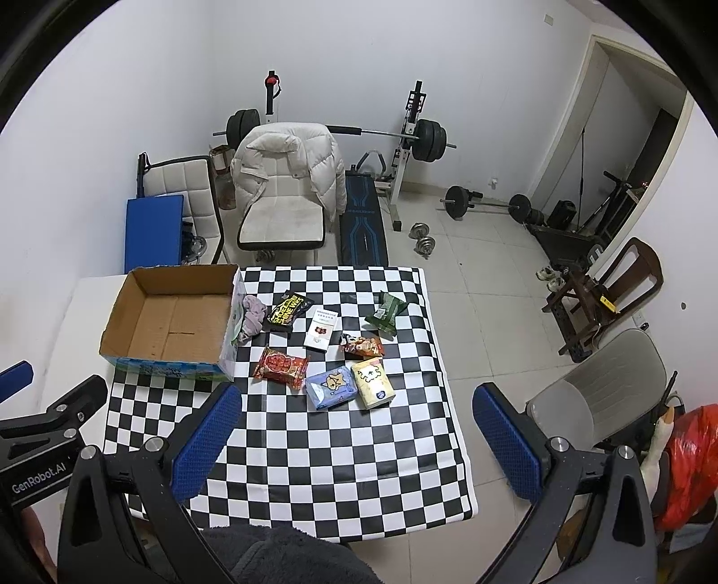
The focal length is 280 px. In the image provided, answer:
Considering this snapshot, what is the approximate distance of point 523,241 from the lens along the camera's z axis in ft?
7.276

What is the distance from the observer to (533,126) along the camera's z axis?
1.699 metres

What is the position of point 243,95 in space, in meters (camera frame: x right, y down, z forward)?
(-0.867, -1.550, 1.466)

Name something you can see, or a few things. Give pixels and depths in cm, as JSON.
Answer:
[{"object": "tissue packs", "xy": [350, 386], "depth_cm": 55.9}]

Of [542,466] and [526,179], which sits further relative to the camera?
[526,179]

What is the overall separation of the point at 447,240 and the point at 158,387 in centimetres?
204.5

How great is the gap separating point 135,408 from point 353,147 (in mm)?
2191

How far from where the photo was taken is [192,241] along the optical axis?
1142 mm

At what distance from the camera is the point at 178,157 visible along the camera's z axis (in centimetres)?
120.4

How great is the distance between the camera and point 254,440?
1.581 feet

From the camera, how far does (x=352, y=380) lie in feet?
1.861

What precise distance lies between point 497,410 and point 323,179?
56.36 inches

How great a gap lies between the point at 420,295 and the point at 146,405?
776 millimetres

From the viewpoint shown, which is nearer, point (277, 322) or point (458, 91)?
point (277, 322)

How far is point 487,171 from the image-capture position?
2179mm

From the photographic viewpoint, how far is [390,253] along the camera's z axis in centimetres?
185.4

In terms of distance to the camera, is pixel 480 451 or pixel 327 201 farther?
pixel 327 201

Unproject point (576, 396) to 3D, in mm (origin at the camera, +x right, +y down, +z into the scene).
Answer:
(993, 424, 910)
